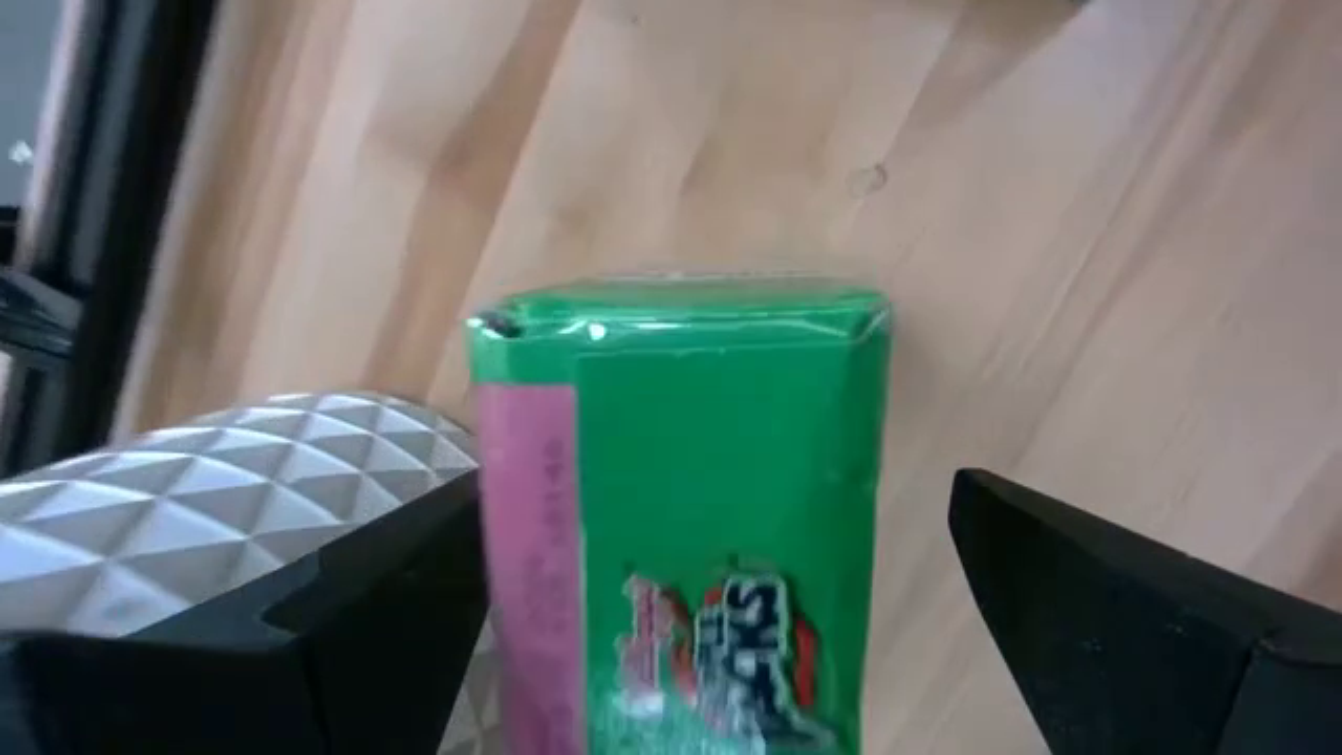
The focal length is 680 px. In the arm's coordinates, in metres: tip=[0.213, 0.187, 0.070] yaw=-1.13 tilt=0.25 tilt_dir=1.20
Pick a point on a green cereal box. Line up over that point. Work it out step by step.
Green cereal box: at (693, 523)
Spot straight below the gripper: (738, 500)
Offset right in the image ≈ -0.001 m
Offset up in the image ≈ 0.012 m, after correcting for the viewing angle (in raw pixels, the point is below the landing spot)
Image right, in the arm's axes = (cos(yaw), sin(yaw)) = (cos(-1.13), sin(-1.13)) = (0.427, -0.904)
Image up, in the arm's axes = (-sin(yaw), cos(yaw)) = (0.904, 0.427)
Move = offset right × image right + offset up × image up = -0.001 × (0.427, -0.904) + 0.012 × (0.904, 0.427) = (0.010, 0.006) m
Goal = tip + move = (0.213, 0.187) + (0.010, 0.006) = (0.223, 0.193) m
Distance to move = √(0.010² + 0.006²) = 0.012 m
Lined up before the move (within 0.02 m)? 0.012 < 0.02, so yes
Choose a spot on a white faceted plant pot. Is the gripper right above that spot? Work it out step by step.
White faceted plant pot: at (210, 504)
Spot straight below the gripper: (738, 500)
Offset right in the image ≈ -0.100 m
Offset up in the image ≈ -0.007 m
Image right, in the arm's axes = (cos(yaw), sin(yaw)) = (cos(-1.13), sin(-1.13)) = (0.427, -0.904)
Image up, in the arm's axes = (-sin(yaw), cos(yaw)) = (0.904, 0.427)
Move = offset right × image right + offset up × image up = -0.100 × (0.427, -0.904) + (-0.007) × (0.904, 0.427) = (-0.049, 0.087) m
Goal = tip + move = (0.213, 0.187) + (-0.049, 0.087) = (0.164, 0.274) m
Distance to move = √((-0.049)² + 0.087²) = 0.100 m
Lined up (within 0.02 m)? 0.100 ≥ 0.02, so no
